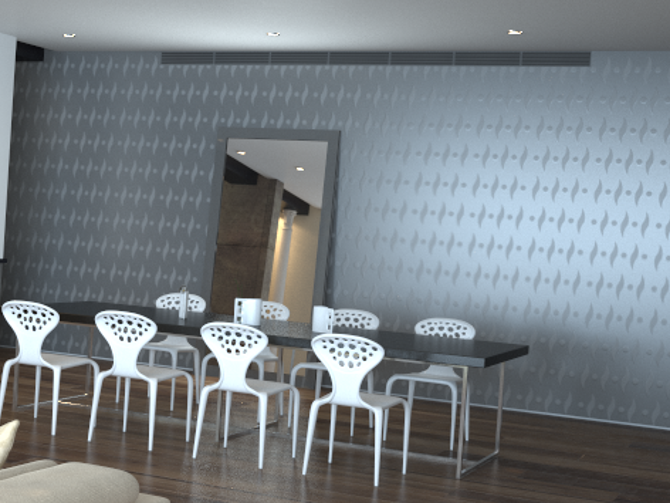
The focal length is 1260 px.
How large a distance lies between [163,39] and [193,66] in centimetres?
75

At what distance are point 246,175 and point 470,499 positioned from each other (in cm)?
525

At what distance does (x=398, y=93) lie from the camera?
11.1 meters

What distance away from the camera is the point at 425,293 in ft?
36.1

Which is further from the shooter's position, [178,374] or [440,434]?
[440,434]

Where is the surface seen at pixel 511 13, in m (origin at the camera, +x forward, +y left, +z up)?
(8.97, -1.23, 1.66)

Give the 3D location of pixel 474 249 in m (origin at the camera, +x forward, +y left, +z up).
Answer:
(10.84, -1.17, 0.02)

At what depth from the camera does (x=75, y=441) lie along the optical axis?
7.68 metres

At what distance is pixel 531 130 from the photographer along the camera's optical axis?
10690 millimetres

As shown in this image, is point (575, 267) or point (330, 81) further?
point (330, 81)

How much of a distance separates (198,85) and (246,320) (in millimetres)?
3911

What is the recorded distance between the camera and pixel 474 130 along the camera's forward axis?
10849 millimetres

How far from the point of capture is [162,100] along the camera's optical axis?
39.1ft

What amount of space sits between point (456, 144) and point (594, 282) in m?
1.63

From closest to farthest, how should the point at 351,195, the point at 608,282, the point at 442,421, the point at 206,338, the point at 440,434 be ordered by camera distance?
the point at 206,338 → the point at 440,434 → the point at 442,421 → the point at 608,282 → the point at 351,195

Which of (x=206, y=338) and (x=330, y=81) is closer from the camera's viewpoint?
(x=206, y=338)

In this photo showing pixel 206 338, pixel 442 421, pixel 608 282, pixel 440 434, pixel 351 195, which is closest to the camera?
pixel 206 338

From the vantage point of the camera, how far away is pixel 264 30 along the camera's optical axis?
33.8ft

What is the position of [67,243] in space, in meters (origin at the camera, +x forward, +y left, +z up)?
(12.27, 2.64, 0.08)

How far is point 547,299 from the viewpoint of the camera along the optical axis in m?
10.6

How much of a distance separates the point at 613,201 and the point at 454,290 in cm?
150

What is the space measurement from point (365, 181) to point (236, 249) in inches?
53.0

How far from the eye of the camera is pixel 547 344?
10.6m
